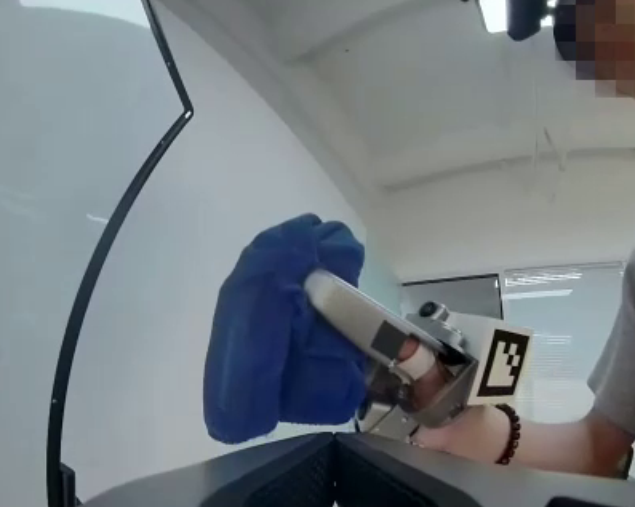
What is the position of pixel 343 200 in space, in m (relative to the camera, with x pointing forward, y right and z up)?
(1.707, 0.173, 0.371)

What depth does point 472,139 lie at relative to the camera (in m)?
1.999

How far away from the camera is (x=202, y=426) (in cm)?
59.2

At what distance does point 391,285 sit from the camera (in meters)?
2.199

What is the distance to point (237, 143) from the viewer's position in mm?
992

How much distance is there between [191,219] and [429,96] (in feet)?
6.745

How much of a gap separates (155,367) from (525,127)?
2902 mm

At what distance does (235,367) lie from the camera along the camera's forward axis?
127 mm

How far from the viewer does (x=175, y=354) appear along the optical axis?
0.611 m

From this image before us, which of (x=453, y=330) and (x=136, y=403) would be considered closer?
(x=453, y=330)

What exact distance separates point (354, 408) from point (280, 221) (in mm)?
1021

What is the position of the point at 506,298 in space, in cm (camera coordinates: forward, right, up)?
(180.6, 171.9, -32.8)

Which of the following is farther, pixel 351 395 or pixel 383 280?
pixel 383 280

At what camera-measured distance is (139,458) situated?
416 mm

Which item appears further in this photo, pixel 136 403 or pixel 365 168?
pixel 365 168

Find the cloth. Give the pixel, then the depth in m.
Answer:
[280, 327], 0.139 m

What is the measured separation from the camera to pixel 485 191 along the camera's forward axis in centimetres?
216.4

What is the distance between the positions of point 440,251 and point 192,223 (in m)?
2.121
